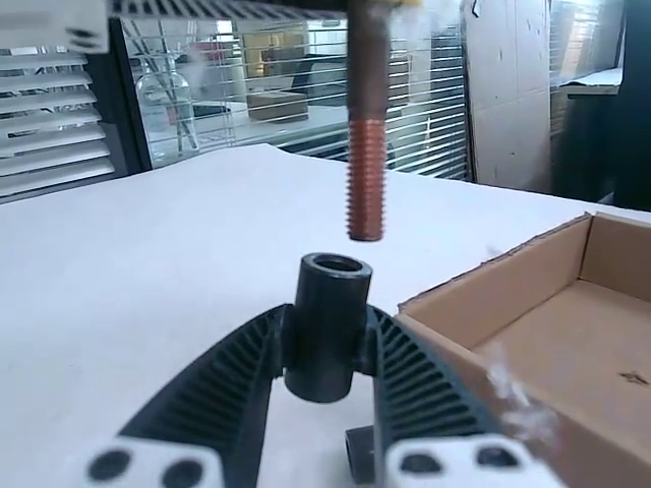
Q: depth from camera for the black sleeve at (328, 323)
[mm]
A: 112 millimeters.
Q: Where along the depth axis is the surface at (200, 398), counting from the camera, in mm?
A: 88 millimeters.
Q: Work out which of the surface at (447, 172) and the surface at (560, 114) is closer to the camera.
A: The surface at (447, 172).
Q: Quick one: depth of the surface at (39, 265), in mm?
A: 338 millimeters.
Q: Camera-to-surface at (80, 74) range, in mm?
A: 595 millimeters.
